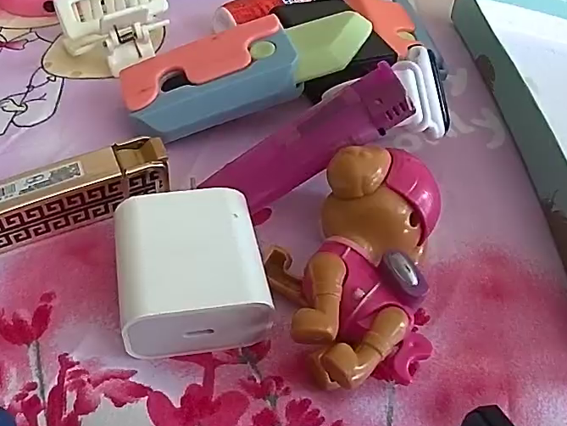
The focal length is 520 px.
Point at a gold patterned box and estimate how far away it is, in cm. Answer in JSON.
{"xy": [60, 206], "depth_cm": 16.4}
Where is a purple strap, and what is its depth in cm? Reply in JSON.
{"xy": [306, 139], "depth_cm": 16.0}
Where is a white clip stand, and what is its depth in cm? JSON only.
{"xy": [115, 13], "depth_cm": 21.2}
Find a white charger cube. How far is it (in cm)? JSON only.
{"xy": [186, 271], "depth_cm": 13.8}
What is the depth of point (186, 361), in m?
0.15
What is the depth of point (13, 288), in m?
0.16
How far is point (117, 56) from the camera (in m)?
0.22
